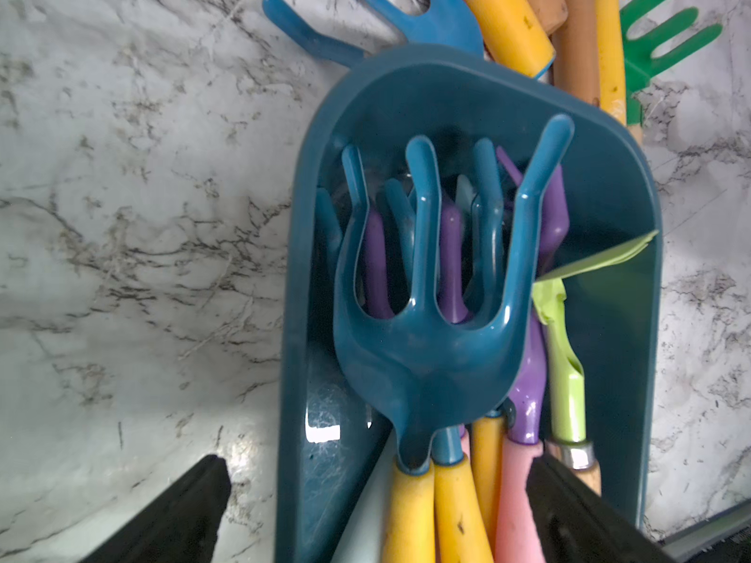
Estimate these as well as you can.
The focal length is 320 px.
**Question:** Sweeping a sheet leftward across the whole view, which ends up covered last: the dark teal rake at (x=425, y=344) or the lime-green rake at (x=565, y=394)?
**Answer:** the dark teal rake

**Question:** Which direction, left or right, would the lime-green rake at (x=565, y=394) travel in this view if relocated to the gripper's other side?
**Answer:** left

